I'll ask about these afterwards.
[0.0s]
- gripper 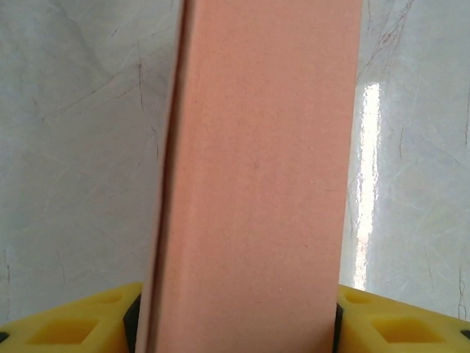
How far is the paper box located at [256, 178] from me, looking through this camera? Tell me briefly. 7 centimeters from the camera.
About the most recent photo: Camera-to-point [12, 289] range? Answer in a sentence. The camera is 16 centimeters from point [12, 289].
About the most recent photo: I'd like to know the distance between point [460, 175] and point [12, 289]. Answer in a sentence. That's roughly 25 centimeters.
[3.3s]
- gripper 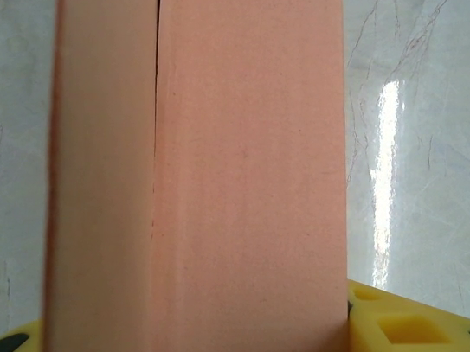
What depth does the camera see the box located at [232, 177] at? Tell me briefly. 7 centimeters, roughly.
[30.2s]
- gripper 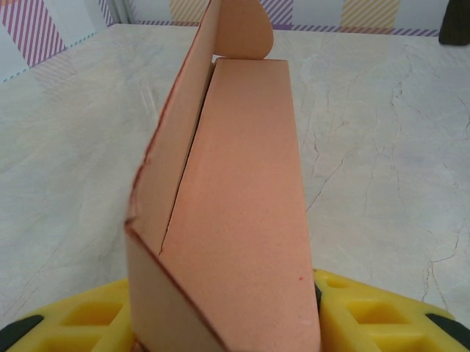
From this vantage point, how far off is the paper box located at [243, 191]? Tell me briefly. Somewhere near 9 centimeters.
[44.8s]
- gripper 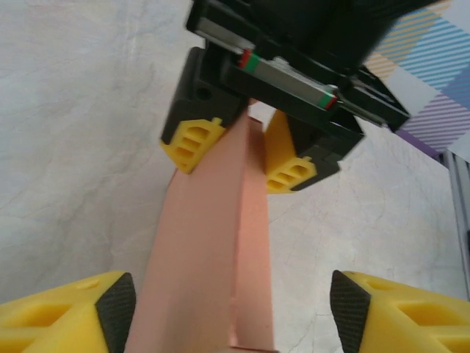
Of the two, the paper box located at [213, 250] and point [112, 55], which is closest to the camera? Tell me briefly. Going with the paper box located at [213, 250].
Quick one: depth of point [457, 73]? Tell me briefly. Roughly 49 centimeters from the viewpoint.
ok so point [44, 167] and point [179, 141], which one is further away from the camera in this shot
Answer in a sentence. It's point [44, 167].
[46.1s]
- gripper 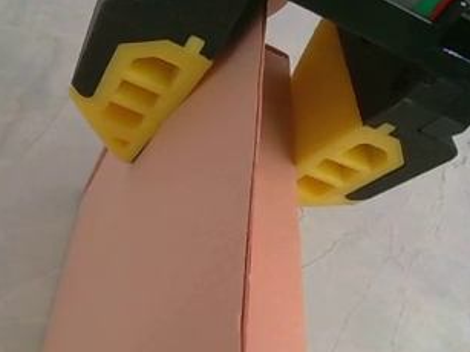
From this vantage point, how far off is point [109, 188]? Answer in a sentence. It's 19 centimeters away.
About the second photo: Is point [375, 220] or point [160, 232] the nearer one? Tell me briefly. Point [160, 232], I think.
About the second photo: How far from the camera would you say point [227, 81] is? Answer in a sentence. It's about 7 centimeters away.
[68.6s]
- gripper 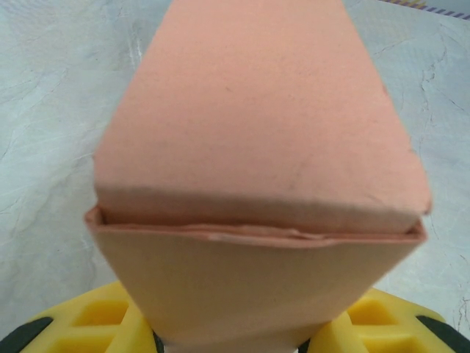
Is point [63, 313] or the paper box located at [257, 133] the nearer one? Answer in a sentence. The paper box located at [257, 133] is in front.
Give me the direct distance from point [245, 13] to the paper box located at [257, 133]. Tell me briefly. Close to 4 centimeters.
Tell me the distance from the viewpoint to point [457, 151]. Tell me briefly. 20 centimeters.
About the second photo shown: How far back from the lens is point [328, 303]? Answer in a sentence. That's 7 centimeters.
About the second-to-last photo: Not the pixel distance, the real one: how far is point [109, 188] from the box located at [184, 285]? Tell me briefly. approx 10 centimeters
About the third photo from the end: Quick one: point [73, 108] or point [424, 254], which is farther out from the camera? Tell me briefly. Probably point [424, 254].
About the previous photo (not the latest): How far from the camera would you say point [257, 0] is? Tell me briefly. About 13 centimeters.
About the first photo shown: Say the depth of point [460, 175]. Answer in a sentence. That's 18 centimeters.
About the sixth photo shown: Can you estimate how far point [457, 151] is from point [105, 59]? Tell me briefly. Around 28 centimeters, point to point.
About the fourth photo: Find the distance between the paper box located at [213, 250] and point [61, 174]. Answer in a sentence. I get 19 centimeters.
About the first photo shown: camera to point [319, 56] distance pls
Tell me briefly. About 7 centimeters from the camera.
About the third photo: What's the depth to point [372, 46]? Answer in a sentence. It's roughly 41 centimeters from the lens.
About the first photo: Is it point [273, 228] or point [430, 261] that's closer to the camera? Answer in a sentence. That's point [273, 228].
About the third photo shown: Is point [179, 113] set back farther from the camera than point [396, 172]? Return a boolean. false
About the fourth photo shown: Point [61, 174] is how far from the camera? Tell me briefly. Roughly 23 centimeters from the viewpoint.
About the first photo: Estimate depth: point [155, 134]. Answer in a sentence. It's 17 centimeters away.
